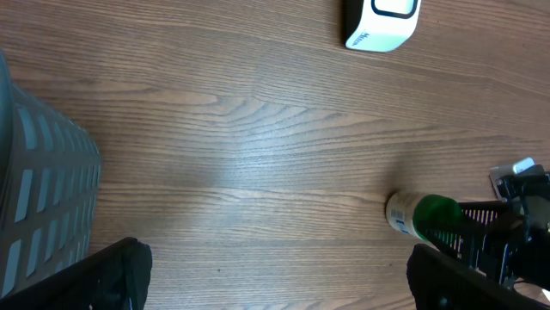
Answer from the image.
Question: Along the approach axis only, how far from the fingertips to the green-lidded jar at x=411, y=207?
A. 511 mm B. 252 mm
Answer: B.

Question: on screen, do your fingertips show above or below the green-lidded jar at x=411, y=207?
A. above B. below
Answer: B.

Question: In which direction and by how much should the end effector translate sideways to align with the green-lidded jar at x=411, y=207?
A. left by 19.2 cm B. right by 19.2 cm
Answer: B.

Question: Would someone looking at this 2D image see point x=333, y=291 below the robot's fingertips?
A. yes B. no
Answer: A.

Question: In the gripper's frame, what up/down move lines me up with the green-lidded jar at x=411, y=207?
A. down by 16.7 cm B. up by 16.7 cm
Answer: A.

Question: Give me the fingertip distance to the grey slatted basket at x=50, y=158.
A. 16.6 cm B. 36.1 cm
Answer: A.

